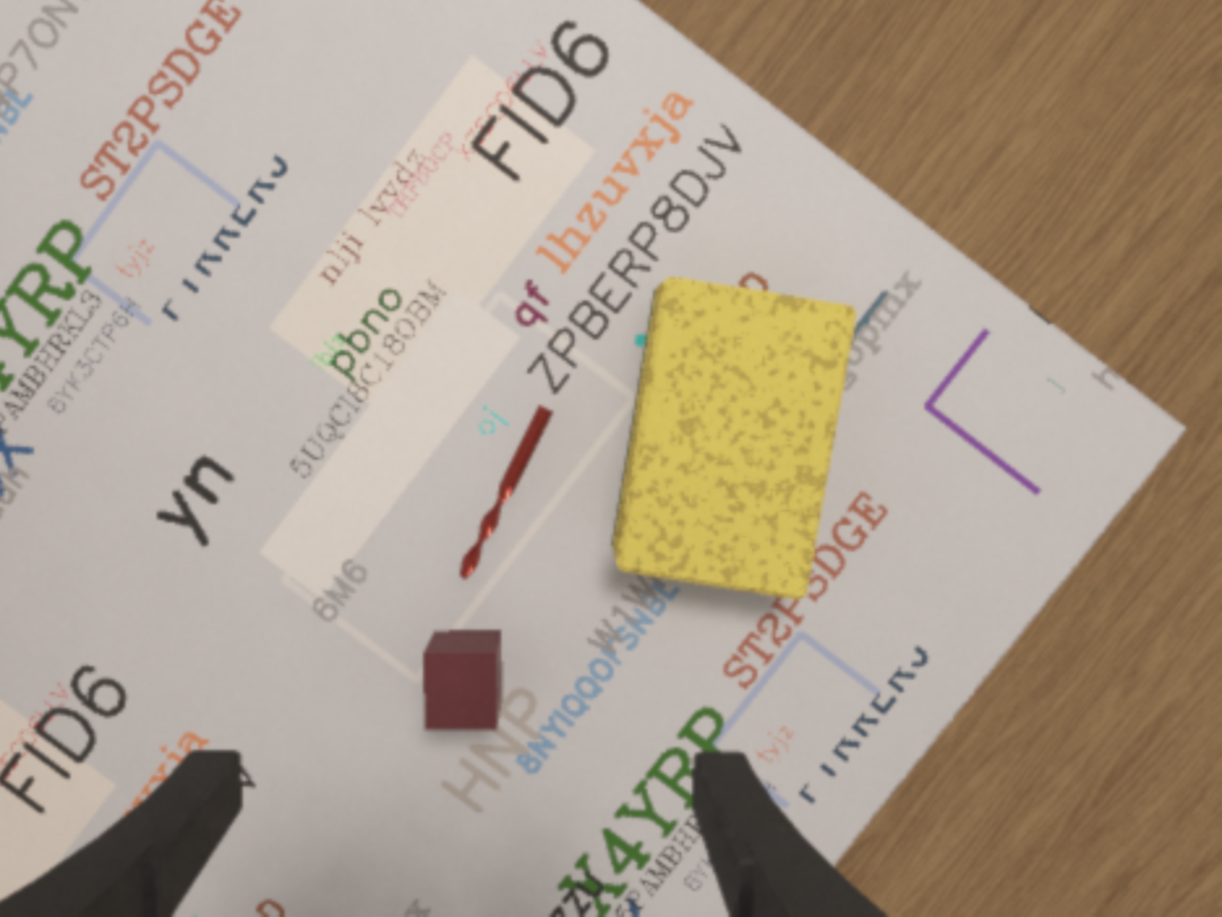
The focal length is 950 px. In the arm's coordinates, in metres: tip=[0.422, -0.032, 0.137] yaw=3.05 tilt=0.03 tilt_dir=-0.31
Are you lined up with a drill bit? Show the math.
Drill bit: at (507, 487)
Spot straight below the gripper: (525, 526)
Gap right in the image ~ -0.008 m
Gap up in the image ~ 0.017 m
Image right, in the arm's axes = (cos(yaw), sin(yaw)) = (cos(3.05), sin(3.05)) = (-0.996, 0.091)
Image up, in the arm's axes = (-sin(yaw), cos(yaw)) = (-0.091, -0.996)
Move = gap right * image right + gap up * image up = -0.008 * (-0.996, 0.091) + 0.017 * (-0.091, -0.996) = (0.006, -0.018) m
New position = tip + move = (0.422, -0.032) + (0.006, -0.018) = (0.428, -0.050) m
Distance to move = sqrt(0.006**2 + (-0.018)**2) = 0.019 m
Lined up (within 0.02 m)? 0.019 < 0.02, so yes
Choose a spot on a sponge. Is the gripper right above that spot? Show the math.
Sponge: at (732, 437)
Spot straight below the gripper: (525, 526)
Gap right in the image ~ 0.076 m
Gap up in the image ~ 0.040 m
Image right, in the arm's axes = (cos(yaw), sin(yaw)) = (cos(3.05), sin(3.05)) = (-0.996, 0.091)
Image up, in the arm's axes = (-sin(yaw), cos(yaw)) = (-0.091, -0.996)
Move = gap right * image right + gap up * image up = 0.076 * (-0.996, 0.091) + 0.040 * (-0.091, -0.996) = (-0.079, -0.033) m
New position = tip + move = (0.422, -0.032) + (-0.079, -0.033) = (0.343, -0.065) m
Distance to move = sqrt((-0.079)**2 + (-0.033)**2) = 0.086 m
Lined up (within 0.02 m)? 0.086 >= 0.02, so no
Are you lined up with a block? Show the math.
Block: at (463, 680)
Spot straight below the gripper: (525, 526)
Gap right in the image ~ -0.022 m
Gap up in the image ~ -0.052 m
Image right, in the arm's axes = (cos(yaw), sin(yaw)) = (cos(3.05), sin(3.05)) = (-0.996, 0.091)
Image up, in the arm's axes = (-sin(yaw), cos(yaw)) = (-0.091, -0.996)
Move = gap right * image right + gap up * image up = -0.022 * (-0.996, 0.091) + (-0.052) * (-0.091, -0.996) = (0.027, 0.050) m
New position = tip + move = (0.422, -0.032) + (0.027, 0.050) = (0.449, 0.018) m
Distance to move = sqrt(0.027**2 + 0.050**2) = 0.057 m
Lined up (within 0.02 m)? 0.057 >= 0.02, so no
